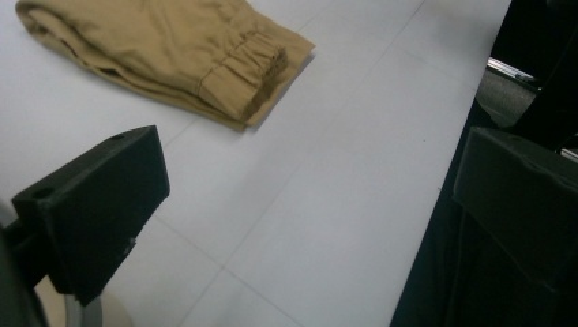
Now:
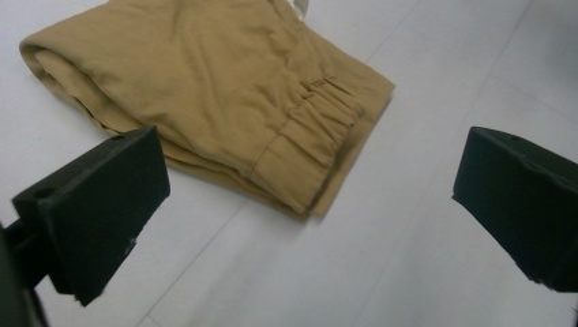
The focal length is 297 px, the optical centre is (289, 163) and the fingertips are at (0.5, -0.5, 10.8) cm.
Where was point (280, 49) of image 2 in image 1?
[225, 17]
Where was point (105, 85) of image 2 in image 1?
[87, 31]
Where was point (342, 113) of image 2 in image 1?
[266, 50]
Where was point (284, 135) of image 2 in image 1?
[224, 65]
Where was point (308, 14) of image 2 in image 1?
[252, 0]
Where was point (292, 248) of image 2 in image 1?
[232, 148]
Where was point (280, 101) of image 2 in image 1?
[223, 45]
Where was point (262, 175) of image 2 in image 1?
[206, 88]
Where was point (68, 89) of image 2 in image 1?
[57, 34]
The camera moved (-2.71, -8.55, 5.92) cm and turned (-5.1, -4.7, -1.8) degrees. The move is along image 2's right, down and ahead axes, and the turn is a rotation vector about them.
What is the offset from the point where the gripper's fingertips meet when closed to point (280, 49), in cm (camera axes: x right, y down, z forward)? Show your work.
Match in image 1: (225, 17)
Lens distortion: small
With the camera's turn undone = (225, 17) rotated by (5.1, 4.7, 1.8) degrees = (253, -17)
Shift in y = -17 - 49 = -66 px
Pixels from centre = -17 - 163 = -180 px
Depth = (focal length * move down - pixels from centre * move ahead) / shift = (297 * (-8.55) - (-180) * 5.92) / (-66) = (-2539.35 - (-1065.6)) / (-66) = -1473.75 / (-66) = 22.3 cm
Right of the camera = (x - centre x) * depth / focal length = (280 - 289) * 22.3 / 297 = -0.7 cm
Down from the camera = (y - centre y) * depth / focal length = (49 - 163) * 22.3 / 297 = -8.6 cm
From the fingertips = (right, down, depth) - fingertips = (-0.7, -8.6, 22.3) - (0.5, -0.5, 10.8) = (-1.2, -8.1, 11.5) cm
Would the fingertips close on that exact spot? no
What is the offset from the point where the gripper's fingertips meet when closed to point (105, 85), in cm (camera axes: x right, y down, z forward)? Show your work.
Match in image 1: (87, 31)
Lens distortion: small
With the camera's turn undone = (87, 31) rotated by (5.1, 4.7, 1.8) degrees = (117, 0)
Shift in y = 0 - 85 = -85 px
Pixels from centre = 0 - 163 = -163 px
Depth = (focal length * move down - pixels from centre * move ahead) / shift = (297 * (-8.55) - (-163) * 5.92) / (-85) = (-2539.35 - (-964.96)) / (-85) = -1574.39 / (-85) = 18.5 cm
Right of the camera = (x - centre x) * depth / focal length = (105 - 289) * 18.5 / 297 = -11.5 cm
Down from the camera = (y - centre y) * depth / focal length = (85 - 163) * 18.5 / 297 = -4.9 cm
From the fingertips = (right, down, depth) - fingertips = (-11.5, -4.9, 18.5) - (0.5, -0.5, 10.8) = (-12.0, -4.4, 7.7) cm
Would the fingertips close on that exact spot? no
